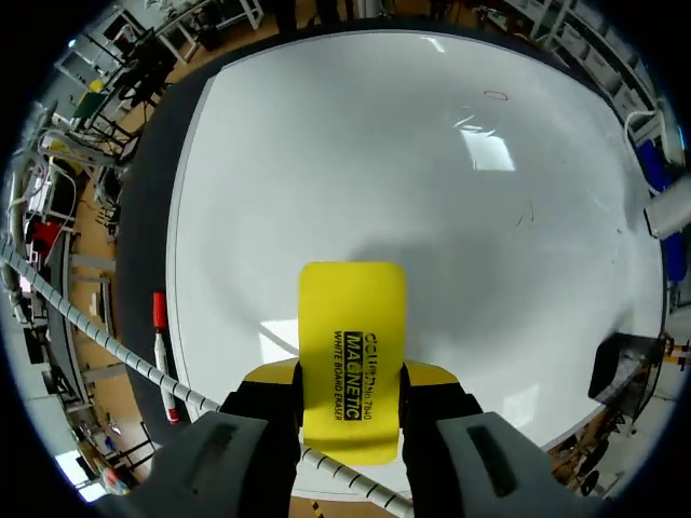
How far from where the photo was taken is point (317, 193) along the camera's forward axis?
17.4 centimetres

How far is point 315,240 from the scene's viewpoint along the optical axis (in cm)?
17.0

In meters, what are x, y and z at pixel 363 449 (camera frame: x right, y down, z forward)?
(0.006, 0.089, 0.082)

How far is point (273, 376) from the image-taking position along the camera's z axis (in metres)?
0.078

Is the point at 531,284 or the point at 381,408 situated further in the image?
the point at 531,284

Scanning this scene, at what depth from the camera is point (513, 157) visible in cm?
16.2

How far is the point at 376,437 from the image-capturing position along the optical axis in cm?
8.3

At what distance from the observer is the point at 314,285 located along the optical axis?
0.096 meters

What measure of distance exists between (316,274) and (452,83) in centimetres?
25.7

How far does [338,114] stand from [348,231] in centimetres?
11.8

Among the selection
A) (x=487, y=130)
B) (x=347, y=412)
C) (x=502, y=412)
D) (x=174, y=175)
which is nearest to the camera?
(x=347, y=412)

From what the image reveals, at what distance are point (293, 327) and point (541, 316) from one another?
0.213 meters

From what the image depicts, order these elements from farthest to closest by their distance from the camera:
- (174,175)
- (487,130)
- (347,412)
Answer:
1. (174,175)
2. (487,130)
3. (347,412)

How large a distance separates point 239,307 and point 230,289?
0.66 inches

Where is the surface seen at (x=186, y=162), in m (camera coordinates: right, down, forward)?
(-0.196, -0.121, 0.197)

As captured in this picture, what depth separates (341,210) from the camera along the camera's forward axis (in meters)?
0.171

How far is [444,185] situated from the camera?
0.543 feet

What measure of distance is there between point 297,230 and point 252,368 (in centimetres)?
12.2

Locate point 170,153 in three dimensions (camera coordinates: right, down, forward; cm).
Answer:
(-24.3, -14.8, 20.6)

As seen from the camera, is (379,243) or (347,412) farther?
(379,243)

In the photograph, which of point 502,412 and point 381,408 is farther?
point 502,412

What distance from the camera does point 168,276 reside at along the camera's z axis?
183mm

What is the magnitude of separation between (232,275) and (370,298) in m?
0.134
